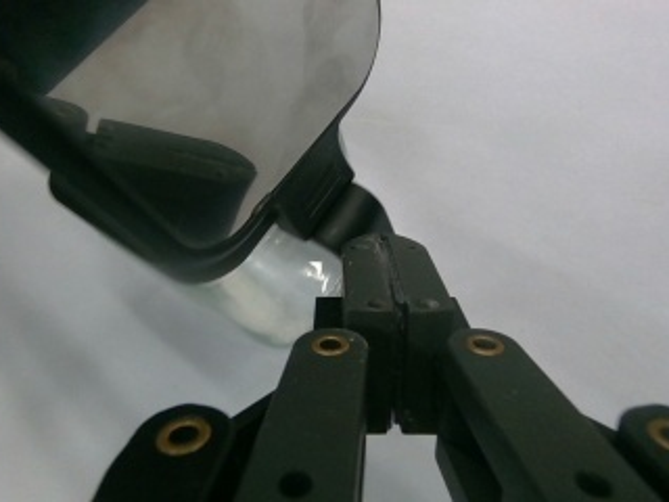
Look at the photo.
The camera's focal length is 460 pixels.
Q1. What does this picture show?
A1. A dark robot gripper with its jaws together is next to a black-rimmed object with a smooth, reflective face, with something clear and shiny partly visible behind it on a pale surface.

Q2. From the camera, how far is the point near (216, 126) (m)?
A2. 0.078

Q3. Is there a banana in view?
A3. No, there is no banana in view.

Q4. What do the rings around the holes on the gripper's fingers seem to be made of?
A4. Brass or a similar metal.

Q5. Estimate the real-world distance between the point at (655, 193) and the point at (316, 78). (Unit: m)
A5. 0.151

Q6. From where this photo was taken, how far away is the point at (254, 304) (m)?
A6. 0.196

